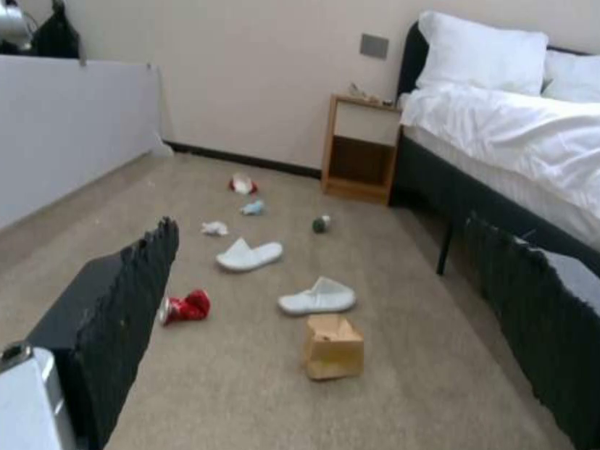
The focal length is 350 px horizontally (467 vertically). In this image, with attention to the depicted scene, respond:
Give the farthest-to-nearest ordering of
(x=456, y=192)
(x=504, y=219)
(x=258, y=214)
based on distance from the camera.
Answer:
(x=258, y=214) > (x=456, y=192) > (x=504, y=219)

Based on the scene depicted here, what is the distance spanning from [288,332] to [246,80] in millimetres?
1653

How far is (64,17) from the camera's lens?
2.176 metres

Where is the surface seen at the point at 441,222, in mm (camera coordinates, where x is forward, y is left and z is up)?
(2036, -811, 13)

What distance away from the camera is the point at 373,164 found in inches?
84.94

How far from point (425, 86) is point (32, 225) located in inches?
78.23

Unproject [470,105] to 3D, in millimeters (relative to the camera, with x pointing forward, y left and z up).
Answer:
(1323, -634, 334)

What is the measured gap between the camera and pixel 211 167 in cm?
222.4

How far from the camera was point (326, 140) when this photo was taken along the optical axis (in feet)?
7.477

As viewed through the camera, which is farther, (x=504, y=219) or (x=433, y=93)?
(x=433, y=93)

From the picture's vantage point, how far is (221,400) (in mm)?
735

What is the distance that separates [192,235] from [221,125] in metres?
1.130

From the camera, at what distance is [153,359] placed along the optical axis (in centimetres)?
79.7

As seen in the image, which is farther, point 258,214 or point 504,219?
point 258,214

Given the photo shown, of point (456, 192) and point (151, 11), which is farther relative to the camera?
point (151, 11)

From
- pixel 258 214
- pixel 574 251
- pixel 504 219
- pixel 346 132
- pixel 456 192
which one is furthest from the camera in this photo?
pixel 346 132

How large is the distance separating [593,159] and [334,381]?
2.210 ft

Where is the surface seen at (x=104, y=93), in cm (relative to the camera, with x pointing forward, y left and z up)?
(164.6, 92.0, 46.6)

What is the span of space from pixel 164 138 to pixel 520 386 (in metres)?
2.218

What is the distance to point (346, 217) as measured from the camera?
1859 millimetres

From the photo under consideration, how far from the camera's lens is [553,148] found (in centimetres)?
88.3

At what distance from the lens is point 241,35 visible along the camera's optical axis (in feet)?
7.349

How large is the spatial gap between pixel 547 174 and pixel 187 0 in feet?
6.827
